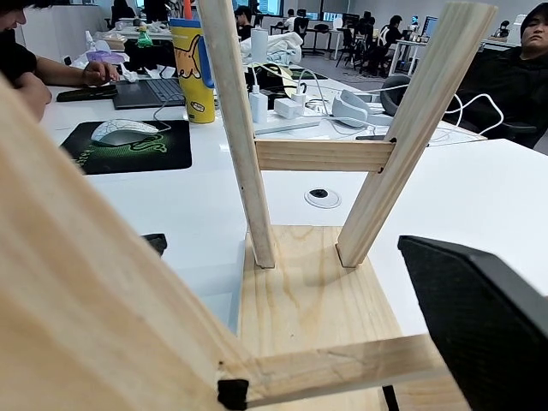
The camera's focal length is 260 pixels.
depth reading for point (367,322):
194 mm
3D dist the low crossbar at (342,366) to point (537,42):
1967 mm
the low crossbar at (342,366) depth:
82 mm
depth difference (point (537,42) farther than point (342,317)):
1052 mm
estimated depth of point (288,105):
626 mm
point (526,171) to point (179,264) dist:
687 mm
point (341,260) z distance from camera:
239 mm
